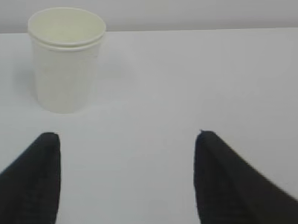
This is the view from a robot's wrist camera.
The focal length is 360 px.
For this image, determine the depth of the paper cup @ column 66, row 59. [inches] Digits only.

12

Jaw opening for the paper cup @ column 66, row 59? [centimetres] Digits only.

6

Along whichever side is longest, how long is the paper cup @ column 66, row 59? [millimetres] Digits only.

104

